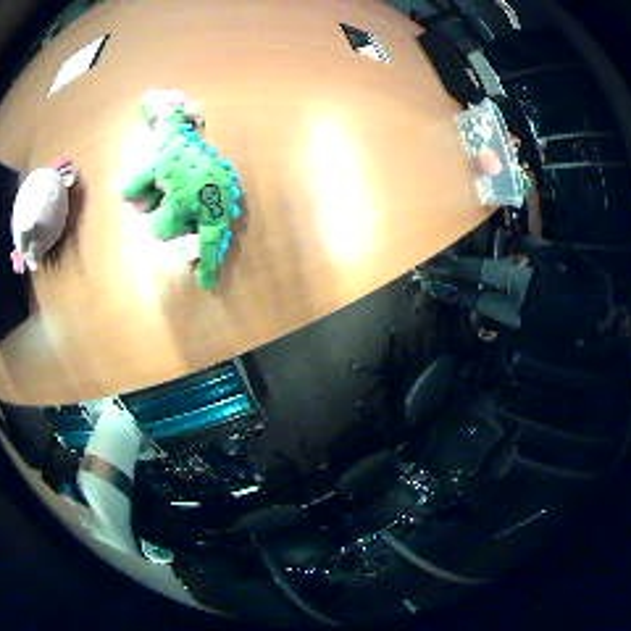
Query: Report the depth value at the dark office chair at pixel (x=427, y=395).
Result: approximately 1021 millimeters
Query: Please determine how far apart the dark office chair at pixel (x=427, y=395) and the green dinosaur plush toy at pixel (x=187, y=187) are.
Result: approximately 1522 millimeters
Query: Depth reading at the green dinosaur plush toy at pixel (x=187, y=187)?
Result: approximately 176 millimeters
